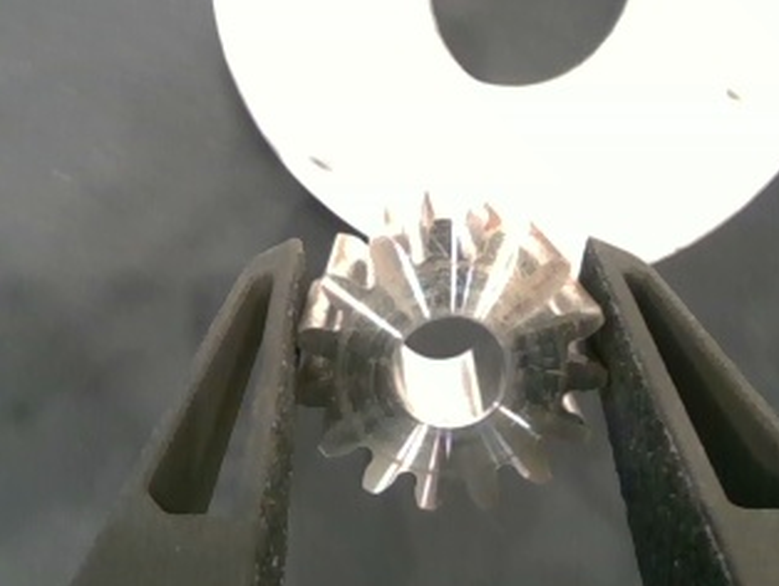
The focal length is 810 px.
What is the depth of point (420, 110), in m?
0.185
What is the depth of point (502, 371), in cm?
10.6
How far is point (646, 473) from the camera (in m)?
0.091
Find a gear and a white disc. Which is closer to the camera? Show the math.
Gear: at (450, 311), depth ≈ 10.3 cm
White disc: at (628, 150), depth ≈ 18.6 cm
Comparison: 10.3 < 18.6
Closer: gear
